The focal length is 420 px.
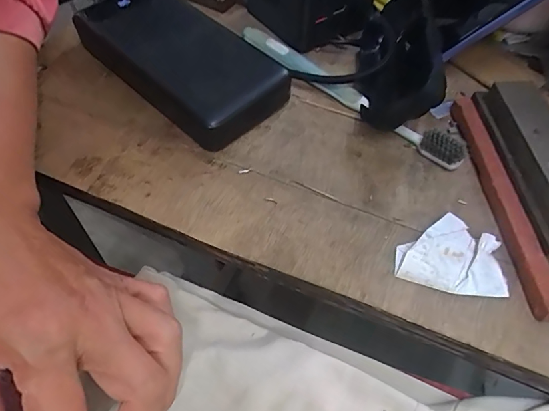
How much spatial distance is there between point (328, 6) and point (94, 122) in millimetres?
180

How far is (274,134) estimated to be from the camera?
0.875 ft

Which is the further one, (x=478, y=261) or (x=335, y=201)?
(x=335, y=201)

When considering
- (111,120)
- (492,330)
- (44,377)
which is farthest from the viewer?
(111,120)

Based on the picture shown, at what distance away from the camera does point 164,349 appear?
0.607ft

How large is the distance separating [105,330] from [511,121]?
23.6 centimetres

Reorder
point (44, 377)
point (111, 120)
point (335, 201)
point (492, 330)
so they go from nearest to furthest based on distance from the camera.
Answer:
point (44, 377)
point (492, 330)
point (335, 201)
point (111, 120)

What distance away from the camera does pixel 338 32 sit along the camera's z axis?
0.317 meters

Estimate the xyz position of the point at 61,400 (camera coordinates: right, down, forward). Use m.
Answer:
(-0.080, 0.074, 0.158)

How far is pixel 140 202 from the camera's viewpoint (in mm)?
235

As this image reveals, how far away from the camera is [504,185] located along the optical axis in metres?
0.237

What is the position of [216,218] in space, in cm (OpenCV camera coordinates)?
(-3.2, 0.7, 23.1)

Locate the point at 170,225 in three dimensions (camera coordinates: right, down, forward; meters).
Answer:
(-0.056, 0.011, 0.227)

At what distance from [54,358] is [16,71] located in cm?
17.7

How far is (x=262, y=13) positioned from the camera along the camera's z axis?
333 millimetres

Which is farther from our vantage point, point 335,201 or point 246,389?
point 335,201

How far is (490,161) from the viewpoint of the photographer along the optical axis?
24.6 cm

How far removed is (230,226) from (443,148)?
0.435 feet

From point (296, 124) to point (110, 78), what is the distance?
0.458 ft

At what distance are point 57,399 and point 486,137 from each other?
10.18 inches

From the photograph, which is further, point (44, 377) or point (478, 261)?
point (478, 261)

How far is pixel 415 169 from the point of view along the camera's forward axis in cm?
25.6

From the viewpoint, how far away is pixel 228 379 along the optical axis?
0.665 feet
